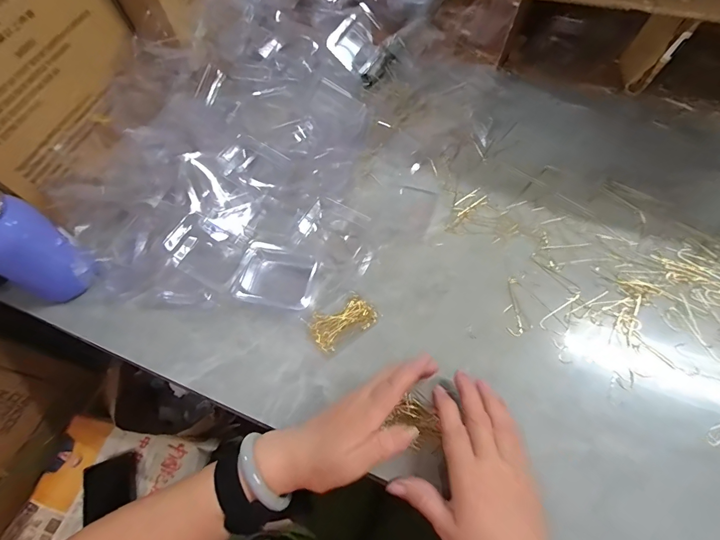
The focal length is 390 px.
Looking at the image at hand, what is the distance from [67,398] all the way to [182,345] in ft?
1.484

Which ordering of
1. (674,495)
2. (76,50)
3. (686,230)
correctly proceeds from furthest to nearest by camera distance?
1. (76,50)
2. (686,230)
3. (674,495)

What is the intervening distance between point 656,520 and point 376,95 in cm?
58.6

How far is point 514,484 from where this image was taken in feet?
1.017

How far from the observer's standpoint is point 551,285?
16.62 inches

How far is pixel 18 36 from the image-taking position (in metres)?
0.433

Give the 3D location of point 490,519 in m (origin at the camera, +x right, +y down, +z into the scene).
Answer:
(0.099, 0.189, 0.292)

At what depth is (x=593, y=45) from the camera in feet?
1.846

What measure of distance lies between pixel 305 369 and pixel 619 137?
1.718 ft

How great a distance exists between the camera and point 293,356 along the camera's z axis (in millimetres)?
412

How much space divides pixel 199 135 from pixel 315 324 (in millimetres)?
315

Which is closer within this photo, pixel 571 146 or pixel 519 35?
pixel 571 146

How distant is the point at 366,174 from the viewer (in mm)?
523

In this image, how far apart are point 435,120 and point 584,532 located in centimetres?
49.9

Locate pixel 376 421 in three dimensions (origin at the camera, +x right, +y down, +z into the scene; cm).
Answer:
(1.4, 12.4, 31.4)

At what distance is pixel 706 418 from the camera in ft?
1.156

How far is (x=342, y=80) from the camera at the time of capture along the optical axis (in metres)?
0.580

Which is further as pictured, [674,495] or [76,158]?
[76,158]

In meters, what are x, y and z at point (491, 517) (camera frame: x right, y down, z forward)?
(0.100, 0.188, 0.293)

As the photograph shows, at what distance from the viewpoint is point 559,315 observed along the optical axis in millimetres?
407

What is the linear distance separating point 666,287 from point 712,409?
0.407 feet

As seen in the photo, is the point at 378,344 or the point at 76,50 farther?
the point at 76,50

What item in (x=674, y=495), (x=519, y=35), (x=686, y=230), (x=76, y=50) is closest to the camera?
(x=674, y=495)
